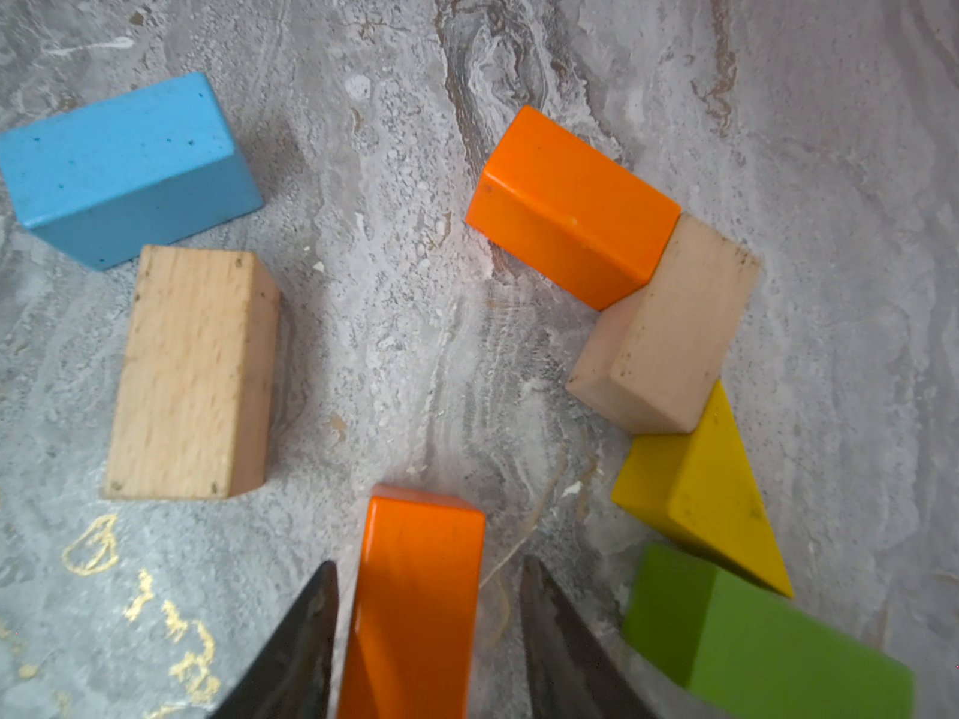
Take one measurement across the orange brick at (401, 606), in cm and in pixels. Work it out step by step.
Actual span: about 2.6 cm
Edge pixels: (353, 600), (476, 617)
Span in pixels = sqrt((476 - 353)^2 + (617 - 600)^2) = 124 px
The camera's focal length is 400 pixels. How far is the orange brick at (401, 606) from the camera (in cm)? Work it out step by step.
Depth = focal length * actual span / span in pixels = 400 * 2.6 / 124 = 8.4 cm
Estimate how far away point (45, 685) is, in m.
0.108
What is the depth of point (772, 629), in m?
0.105
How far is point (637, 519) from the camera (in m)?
0.134
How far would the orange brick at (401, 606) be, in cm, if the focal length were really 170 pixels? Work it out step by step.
Depth = focal length * actual span / span in pixels = 170 * 2.6 / 124 = 3.6 cm
